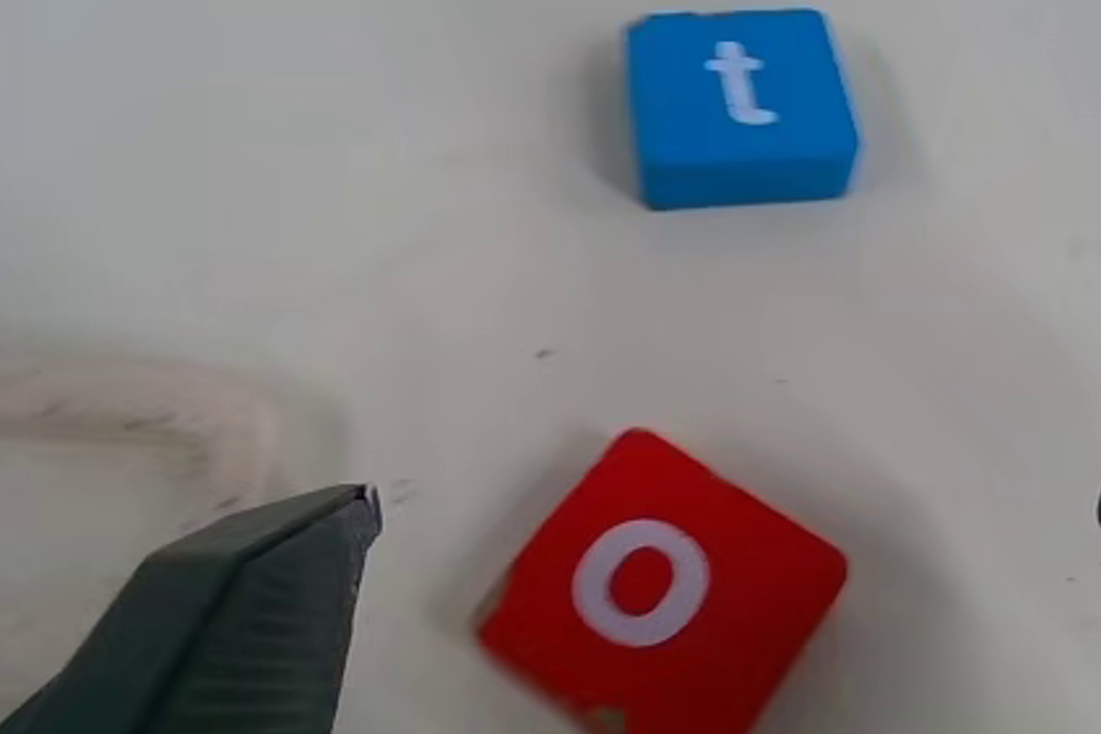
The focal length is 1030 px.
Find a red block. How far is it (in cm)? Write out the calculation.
Position in the image: (665, 599)
Edges: (539, 528), (776, 683)
Size in the image = sqrt((776 - 539)^2 + (683 - 528)^2) = 283 px
Actual size ≈ 3.4 cm
Depth = focal length * actual size / size in the image = 1030 * 3.4 / 283 = 12.4 cm
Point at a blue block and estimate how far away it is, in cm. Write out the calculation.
Position in the image: (740, 92)
Edges: (633, 114), (845, 99)
Size in the image = sqrt((845 - 633)^2 + (114 - 99)^2) = 213 px
Actual size ≈ 3.2 cm
Depth = focal length * actual size / size in the image = 1030 * 3.2 / 213 = 15.5 cm
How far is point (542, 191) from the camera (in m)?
0.16
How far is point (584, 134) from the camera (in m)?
0.16
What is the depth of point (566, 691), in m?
0.12
